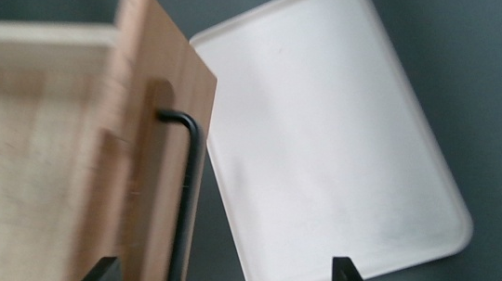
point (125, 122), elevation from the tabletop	32 centimetres.
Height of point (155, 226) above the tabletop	28 centimetres.
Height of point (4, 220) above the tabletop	22 centimetres.
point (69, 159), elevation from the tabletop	22 centimetres.
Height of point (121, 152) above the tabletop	32 centimetres.
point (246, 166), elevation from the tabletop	0 centimetres.
